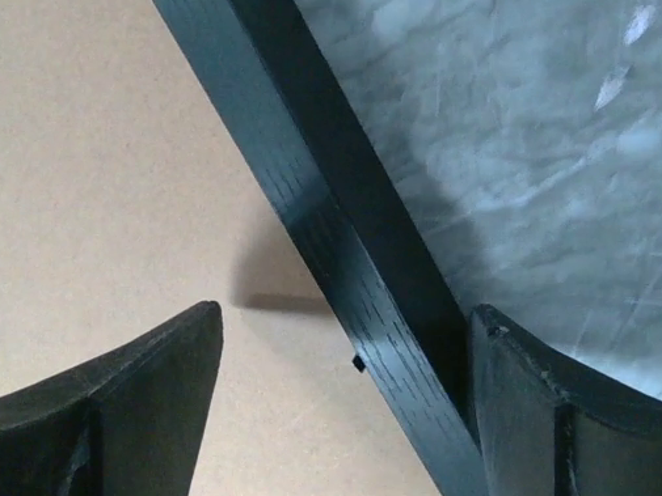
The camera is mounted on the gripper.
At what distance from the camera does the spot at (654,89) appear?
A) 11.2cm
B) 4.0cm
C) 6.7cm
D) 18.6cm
A
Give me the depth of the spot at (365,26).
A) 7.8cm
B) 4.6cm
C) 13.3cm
C
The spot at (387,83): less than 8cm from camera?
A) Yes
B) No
B
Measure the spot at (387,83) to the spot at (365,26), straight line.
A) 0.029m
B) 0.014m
B
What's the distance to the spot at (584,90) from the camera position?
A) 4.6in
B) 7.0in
A
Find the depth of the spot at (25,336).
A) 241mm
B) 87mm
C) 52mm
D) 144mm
A
